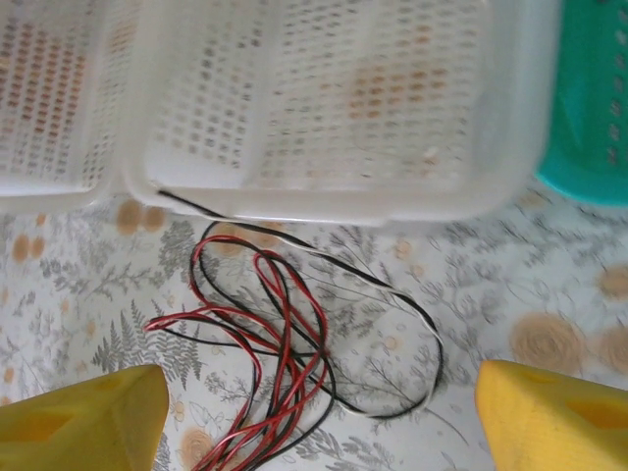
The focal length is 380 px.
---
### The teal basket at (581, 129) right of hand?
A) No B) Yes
B

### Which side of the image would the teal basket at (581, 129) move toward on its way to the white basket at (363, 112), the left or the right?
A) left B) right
A

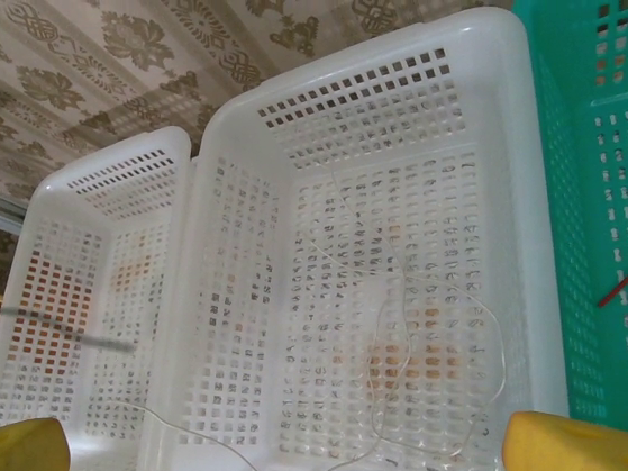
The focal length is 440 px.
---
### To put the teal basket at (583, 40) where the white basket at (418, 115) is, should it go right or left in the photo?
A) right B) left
B

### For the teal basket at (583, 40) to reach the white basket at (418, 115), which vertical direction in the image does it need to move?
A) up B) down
B

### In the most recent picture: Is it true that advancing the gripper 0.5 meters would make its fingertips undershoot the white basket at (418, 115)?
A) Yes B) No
B

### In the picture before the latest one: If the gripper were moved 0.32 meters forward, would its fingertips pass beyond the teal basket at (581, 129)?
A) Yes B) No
A

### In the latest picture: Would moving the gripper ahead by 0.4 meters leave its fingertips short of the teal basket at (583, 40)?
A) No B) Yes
A

